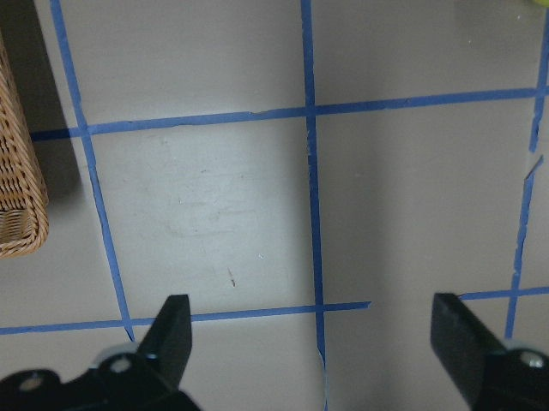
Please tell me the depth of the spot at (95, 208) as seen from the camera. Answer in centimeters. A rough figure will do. 45cm
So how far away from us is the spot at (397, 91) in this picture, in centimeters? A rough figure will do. 41cm
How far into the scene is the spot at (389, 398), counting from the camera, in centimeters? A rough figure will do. 54cm
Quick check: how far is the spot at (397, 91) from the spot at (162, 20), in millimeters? 243mm
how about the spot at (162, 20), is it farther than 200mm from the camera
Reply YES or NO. YES
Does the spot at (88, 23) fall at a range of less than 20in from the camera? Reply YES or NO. YES
